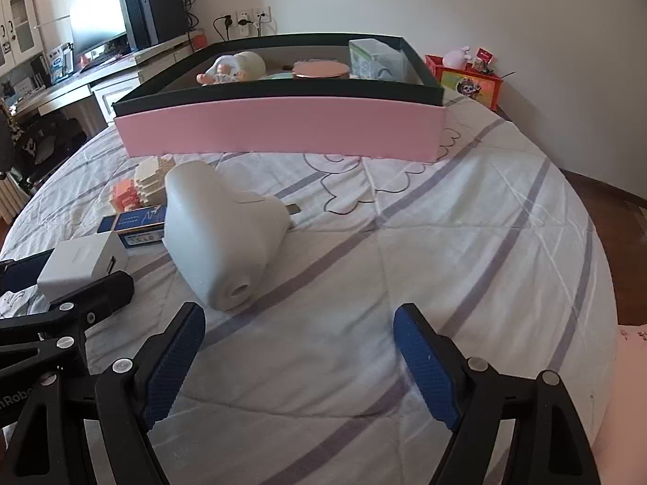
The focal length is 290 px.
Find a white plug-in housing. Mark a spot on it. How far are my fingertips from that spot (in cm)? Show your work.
Where the fingertips would meet: at (299, 311), depth ≈ 12.9 cm
White plug-in housing: at (223, 235), depth ≈ 10.6 cm
Forward = object depth - fingertip depth = 10.6 - 12.9 = -2.3 cm
Right of the fingertips ≈ -2.9 cm
Down from the fingertips ≈ -3.5 cm
Distance = √(forward² + right² + down²) = √((-2.3)² + (-2.9)² + (-3.5)²) = 5.1 cm
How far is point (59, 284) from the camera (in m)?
0.115
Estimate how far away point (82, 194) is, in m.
0.208
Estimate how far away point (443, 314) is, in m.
0.114
